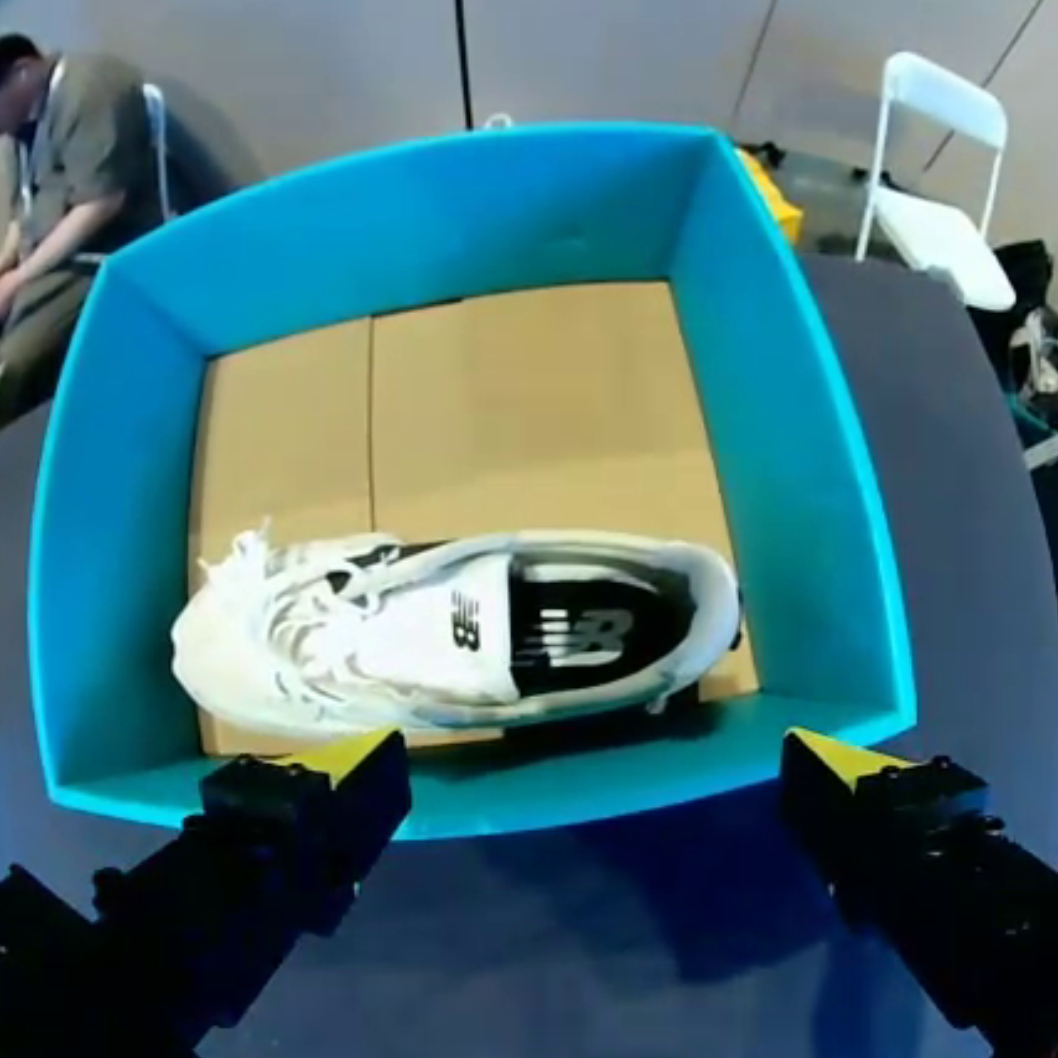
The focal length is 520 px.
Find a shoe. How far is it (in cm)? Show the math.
Position in the image: (506, 630)
Edges: (455, 542), (456, 730)
Apparent size = √((456 − 455)² + (730 − 542)²) = 188 px
Physical size ≈ 6.9 cm
Distance = focal length × physical size / apparent size = 520 × 6.9 / 188 = 19.1 cm
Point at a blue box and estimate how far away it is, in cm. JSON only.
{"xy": [546, 204], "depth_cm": 25.1}
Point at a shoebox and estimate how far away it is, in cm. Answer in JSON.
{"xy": [524, 266], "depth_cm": 30.3}
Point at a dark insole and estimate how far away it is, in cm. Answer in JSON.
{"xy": [578, 633], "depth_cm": 24.4}
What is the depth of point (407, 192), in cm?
22.0
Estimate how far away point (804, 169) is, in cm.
147.4
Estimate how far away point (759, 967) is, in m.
0.251
